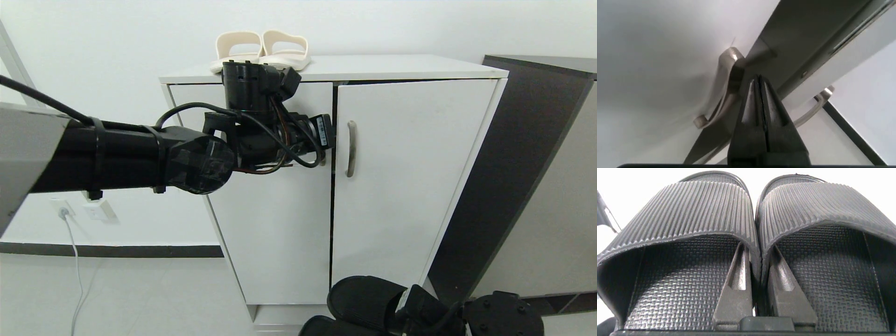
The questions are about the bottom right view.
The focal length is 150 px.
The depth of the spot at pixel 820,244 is 5 inches.
